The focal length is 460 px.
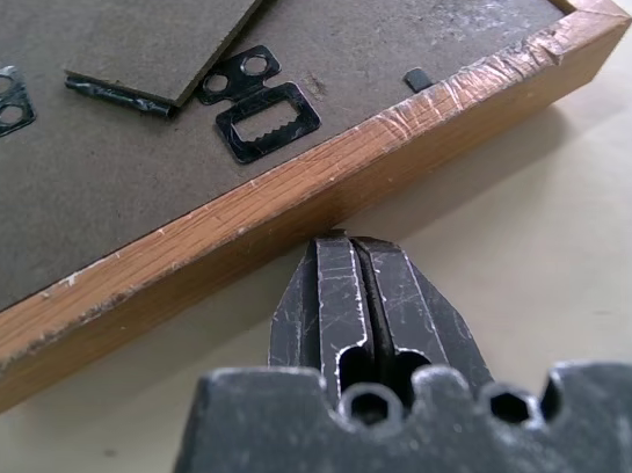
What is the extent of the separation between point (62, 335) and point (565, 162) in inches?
4.84

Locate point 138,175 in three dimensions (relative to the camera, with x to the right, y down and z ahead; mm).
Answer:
(-37, -13, 95)

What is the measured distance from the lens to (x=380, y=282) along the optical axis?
0.257 ft

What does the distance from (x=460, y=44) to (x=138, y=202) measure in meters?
0.08

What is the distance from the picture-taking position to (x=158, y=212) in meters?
0.09

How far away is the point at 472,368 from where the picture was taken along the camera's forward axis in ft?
0.21

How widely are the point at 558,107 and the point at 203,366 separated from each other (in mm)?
115

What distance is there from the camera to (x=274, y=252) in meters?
0.10

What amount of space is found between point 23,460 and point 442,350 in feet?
0.31

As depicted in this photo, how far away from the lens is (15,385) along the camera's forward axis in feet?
0.28

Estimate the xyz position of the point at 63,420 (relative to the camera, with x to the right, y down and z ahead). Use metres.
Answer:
(-0.057, 0.042, 0.102)

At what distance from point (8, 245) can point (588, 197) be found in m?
0.13

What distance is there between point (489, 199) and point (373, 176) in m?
0.04

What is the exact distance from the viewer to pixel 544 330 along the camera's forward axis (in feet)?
0.33

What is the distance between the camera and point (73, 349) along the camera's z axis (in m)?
0.09

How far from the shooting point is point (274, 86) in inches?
4.04

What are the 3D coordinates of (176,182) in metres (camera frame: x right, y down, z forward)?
(-0.028, -0.011, 0.093)

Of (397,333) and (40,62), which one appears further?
(40,62)

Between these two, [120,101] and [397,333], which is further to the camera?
[120,101]

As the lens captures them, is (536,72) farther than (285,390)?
Yes

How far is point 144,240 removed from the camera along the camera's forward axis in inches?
3.45
